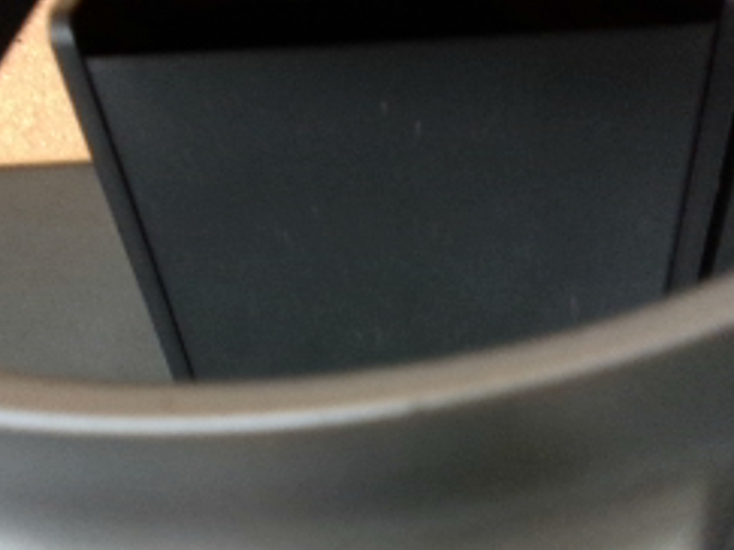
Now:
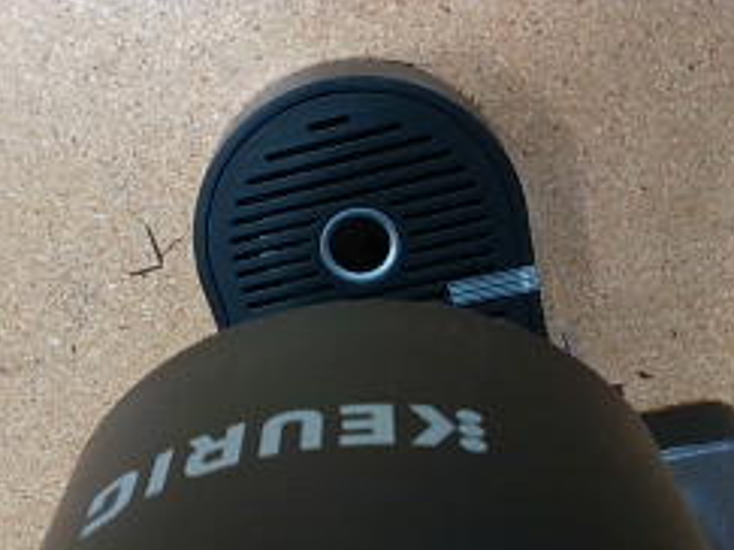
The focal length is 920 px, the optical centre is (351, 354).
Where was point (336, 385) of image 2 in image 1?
out of view
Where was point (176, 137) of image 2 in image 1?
out of view
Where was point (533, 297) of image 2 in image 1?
out of view
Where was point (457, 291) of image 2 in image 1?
out of view
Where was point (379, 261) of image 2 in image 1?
out of view
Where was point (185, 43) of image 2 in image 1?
out of view
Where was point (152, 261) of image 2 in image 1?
out of view
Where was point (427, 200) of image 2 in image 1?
out of view
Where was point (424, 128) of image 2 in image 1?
out of view
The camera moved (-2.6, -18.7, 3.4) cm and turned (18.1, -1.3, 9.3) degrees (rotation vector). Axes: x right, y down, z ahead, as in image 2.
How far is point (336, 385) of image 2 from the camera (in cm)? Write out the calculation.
In image 1: out of view, so can't triangulate
Depth ~ 13.0 cm
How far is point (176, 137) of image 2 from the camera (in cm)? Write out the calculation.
In image 1: out of view, so can't triangulate
Depth ~ 33.9 cm
